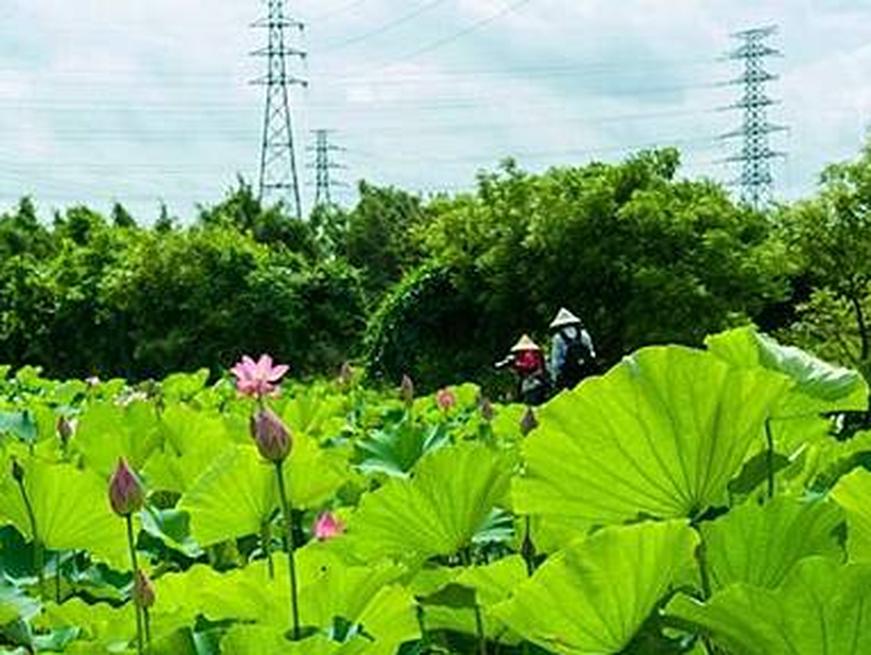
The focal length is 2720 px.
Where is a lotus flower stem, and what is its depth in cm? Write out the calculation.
Location: (288, 551)
Opposite edges: (279, 462), (299, 637)
Size in pixels = sqrt((299 - 279)^2 + (637 - 462)^2) = 176 px
Real size ≈ 29.3 cm
Distance = focal length * real size / size in pixels = 2720 * 29.3 / 176 = 452.8 cm
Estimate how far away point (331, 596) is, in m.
4.506
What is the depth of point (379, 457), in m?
4.760
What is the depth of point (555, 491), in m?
4.499
